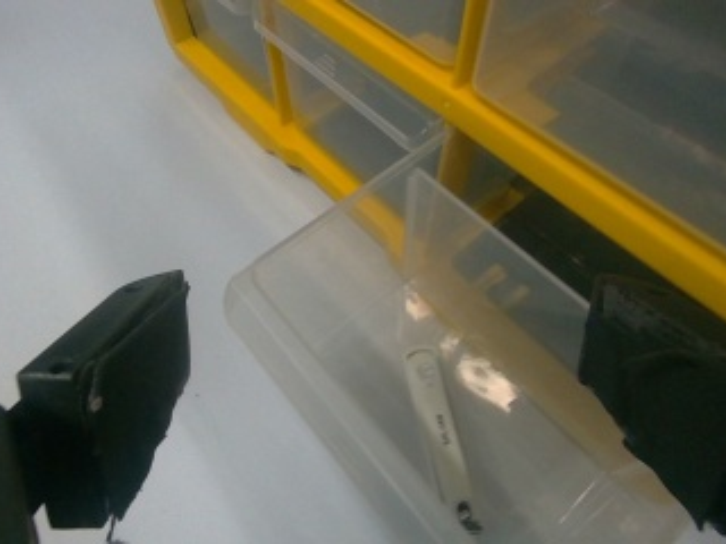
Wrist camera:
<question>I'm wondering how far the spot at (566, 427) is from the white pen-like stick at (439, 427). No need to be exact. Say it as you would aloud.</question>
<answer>six centimetres</answer>
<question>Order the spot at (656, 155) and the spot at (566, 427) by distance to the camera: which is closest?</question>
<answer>the spot at (656, 155)</answer>
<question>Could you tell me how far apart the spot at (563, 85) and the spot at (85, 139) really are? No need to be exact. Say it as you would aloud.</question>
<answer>thirty-one centimetres</answer>
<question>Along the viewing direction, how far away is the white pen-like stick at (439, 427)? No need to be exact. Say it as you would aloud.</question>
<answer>nineteen centimetres</answer>
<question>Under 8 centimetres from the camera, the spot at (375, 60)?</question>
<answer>no</answer>
